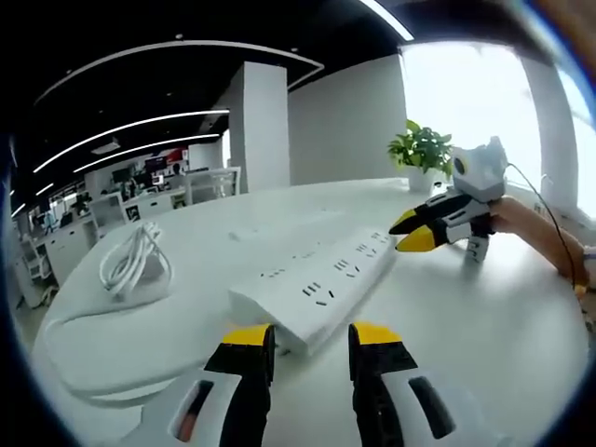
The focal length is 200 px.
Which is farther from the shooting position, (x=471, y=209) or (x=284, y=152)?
(x=284, y=152)

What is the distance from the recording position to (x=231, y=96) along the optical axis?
7.920 ft

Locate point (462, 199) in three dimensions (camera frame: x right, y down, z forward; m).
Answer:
(0.222, -0.048, 0.213)

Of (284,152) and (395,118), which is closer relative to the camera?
(395,118)

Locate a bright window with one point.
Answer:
[470,98]

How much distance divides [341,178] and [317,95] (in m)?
1.560

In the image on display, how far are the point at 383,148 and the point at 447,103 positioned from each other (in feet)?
3.540

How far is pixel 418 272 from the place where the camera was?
0.197 metres

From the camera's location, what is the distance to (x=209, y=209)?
1.986 ft

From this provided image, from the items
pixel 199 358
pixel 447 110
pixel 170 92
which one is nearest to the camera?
pixel 199 358

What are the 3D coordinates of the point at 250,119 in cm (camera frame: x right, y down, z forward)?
(-78.3, -158.3, 233.3)

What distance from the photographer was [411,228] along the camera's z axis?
0.246m

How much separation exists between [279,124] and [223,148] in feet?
8.981

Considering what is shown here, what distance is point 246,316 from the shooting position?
0.136 metres

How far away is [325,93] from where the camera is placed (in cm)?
263.9

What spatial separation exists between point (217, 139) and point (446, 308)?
237.05 inches

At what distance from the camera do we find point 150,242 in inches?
8.11

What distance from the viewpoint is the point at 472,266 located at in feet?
0.639
